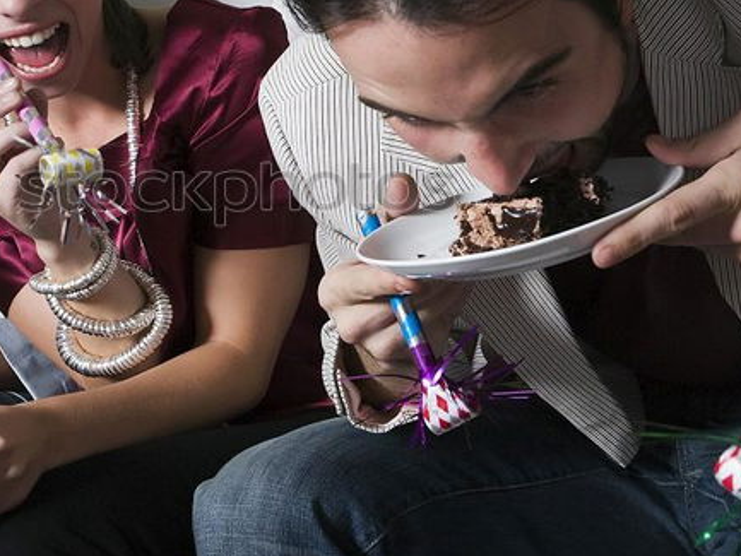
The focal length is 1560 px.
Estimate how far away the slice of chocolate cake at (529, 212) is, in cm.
130.1
